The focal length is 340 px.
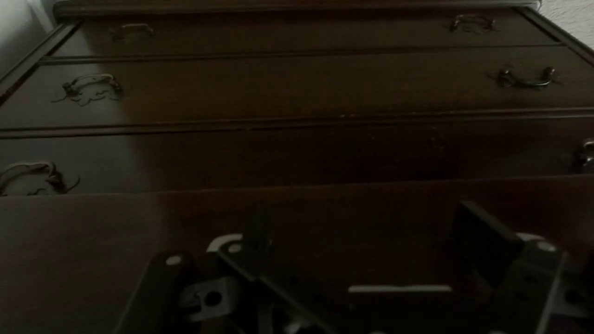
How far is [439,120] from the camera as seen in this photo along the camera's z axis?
388mm

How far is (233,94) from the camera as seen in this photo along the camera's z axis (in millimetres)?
434

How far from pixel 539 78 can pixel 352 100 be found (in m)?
0.256

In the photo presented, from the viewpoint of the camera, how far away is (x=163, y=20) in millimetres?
607

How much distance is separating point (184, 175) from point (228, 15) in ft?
1.354

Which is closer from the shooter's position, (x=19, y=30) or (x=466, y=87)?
(x=466, y=87)

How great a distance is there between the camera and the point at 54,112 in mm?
407

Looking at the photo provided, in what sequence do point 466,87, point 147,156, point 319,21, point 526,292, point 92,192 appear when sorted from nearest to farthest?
1. point 526,292
2. point 92,192
3. point 147,156
4. point 466,87
5. point 319,21

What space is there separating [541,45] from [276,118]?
43.7cm

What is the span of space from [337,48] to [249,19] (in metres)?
0.188

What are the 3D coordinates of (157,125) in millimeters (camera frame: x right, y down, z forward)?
(-161, -49, 386)

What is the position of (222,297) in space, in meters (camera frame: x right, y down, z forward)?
(-0.025, 0.043, 0.113)

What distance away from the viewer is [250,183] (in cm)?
32.0

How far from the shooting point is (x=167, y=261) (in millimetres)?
105

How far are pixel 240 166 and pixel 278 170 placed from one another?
0.038m

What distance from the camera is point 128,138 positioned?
37.0cm

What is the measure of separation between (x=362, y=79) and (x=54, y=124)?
377mm

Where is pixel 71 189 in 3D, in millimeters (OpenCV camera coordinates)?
(-211, 18, 317)

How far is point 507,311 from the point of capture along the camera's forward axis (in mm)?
78

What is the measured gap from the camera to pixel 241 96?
430 mm

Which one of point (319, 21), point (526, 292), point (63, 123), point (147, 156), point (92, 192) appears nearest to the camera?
point (526, 292)

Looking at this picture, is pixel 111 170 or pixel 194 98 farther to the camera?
pixel 194 98

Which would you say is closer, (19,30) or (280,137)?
(280,137)
